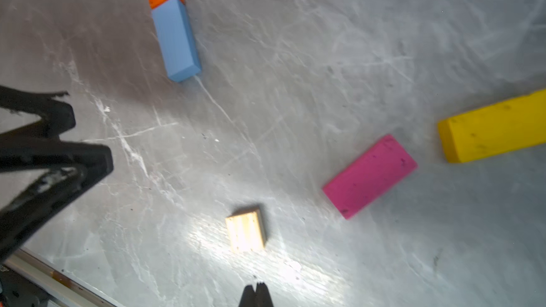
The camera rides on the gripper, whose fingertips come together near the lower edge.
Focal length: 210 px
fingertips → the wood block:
8.9 cm.
